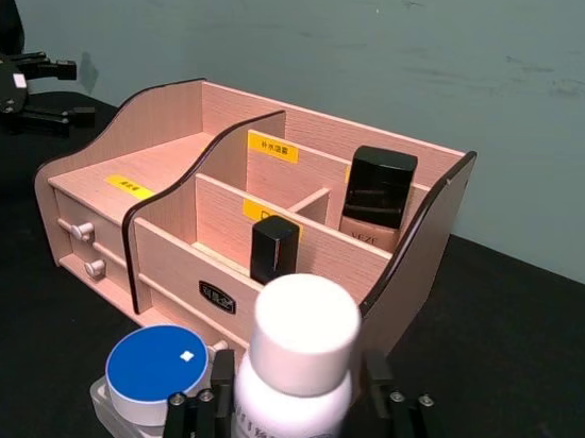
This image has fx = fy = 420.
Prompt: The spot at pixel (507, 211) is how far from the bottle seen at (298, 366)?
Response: about 39.7 centimeters

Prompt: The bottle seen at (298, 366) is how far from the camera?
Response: about 12.2 centimeters

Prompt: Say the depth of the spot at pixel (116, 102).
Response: about 77.7 centimeters

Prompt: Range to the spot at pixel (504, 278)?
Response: about 40.5 centimeters

